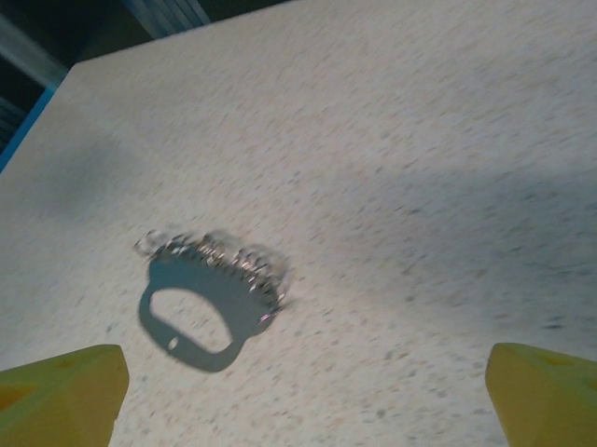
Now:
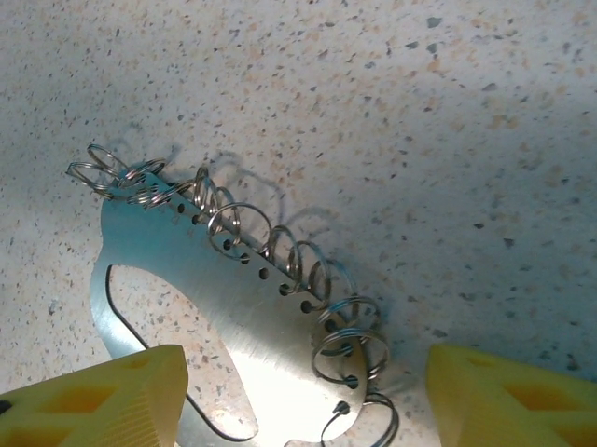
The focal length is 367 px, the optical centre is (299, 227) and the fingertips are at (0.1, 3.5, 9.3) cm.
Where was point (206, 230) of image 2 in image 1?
[207, 261]
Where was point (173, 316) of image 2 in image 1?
[188, 307]
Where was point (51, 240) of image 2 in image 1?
[112, 291]
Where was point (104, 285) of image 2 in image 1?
[146, 304]
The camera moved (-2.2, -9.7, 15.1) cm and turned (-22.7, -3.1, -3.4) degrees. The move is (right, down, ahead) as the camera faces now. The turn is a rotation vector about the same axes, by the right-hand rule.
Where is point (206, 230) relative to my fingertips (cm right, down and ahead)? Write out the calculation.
Match in image 1: (207, 261)
Lens distortion: small
With the camera's turn undone = (207, 261) rotated by (22.7, 3.1, 3.4) degrees = (227, 107)
Disparity in y = 107 - 230 = -123 px
Pixels from centre = 107 - 227 = -120 px
Depth = (focal length * move down - pixels from centre * move ahead) / disparity = (367 * (-9.7) - (-120) * 15.1) / (-123) = (-3559.9 - (-1812)) / (-123) = -1747.9 / (-123) = 14.2 cm
Right of the camera = (x - centre x) * depth / focal length = (206 - 299) * 14.2 / 367 = -3.6 cm
Down from the camera = (y - centre y) * depth / focal length = (230 - 227) * 14.2 / 367 = 0.1 cm
Offset = (right, down, depth) - fingertips = (-3.6, 0.1, 14.2) - (0.1, 3.5, 9.3) = (-3.7, -3.4, 4.9) cm
Between the fingers? no
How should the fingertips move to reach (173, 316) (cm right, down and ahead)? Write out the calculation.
Match in image 1: (188, 307)
Lens distortion: small
With the camera's turn undone = (188, 307) rotated by (22.7, 3.1, 3.4) degrees = (210, 154)
Disparity in y = 154 - 316 = -162 px
Pixels from centre = 154 - 227 = -73 px
Depth = (focal length * move down - pixels from centre * move ahead) / disparity = (367 * (-9.7) - (-73) * 15.1) / (-162) = (-3559.9 - (-1102.3)) / (-162) = -2457.6 / (-162) = 15.2 cm
Right of the camera = (x - centre x) * depth / focal length = (173 - 299) * 15.2 / 367 = -5.2 cm
Down from the camera = (y - centre y) * depth / focal length = (316 - 227) * 15.2 / 367 = 3.7 cm
Offset = (right, down, depth) - fingertips = (-5.2, 3.7, 15.2) - (0.1, 3.5, 9.3) = (-5.3, 0.2, 5.9) cm
Between the fingers? no
